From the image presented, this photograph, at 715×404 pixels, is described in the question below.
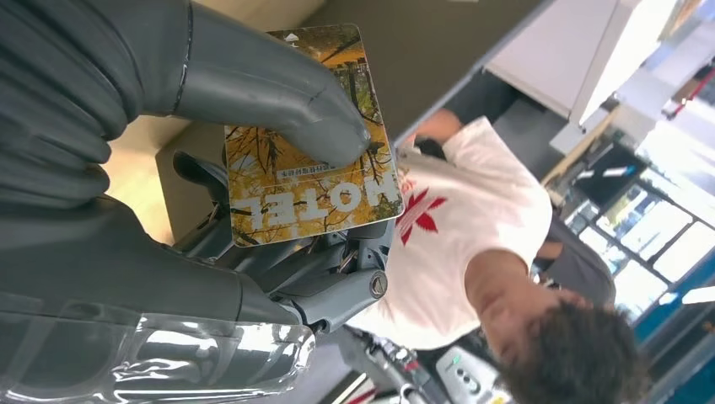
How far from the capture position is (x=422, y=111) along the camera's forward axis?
0.783ft

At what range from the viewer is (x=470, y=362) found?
1.901m

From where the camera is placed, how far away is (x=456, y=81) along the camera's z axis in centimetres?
23.8

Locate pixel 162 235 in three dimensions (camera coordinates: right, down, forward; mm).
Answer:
(-265, 39, 493)

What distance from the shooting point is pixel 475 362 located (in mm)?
1893

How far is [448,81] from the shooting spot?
24.1 centimetres

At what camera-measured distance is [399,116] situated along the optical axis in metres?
0.248

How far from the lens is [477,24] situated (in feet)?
0.833

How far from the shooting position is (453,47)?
256 mm

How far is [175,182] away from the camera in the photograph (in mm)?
362
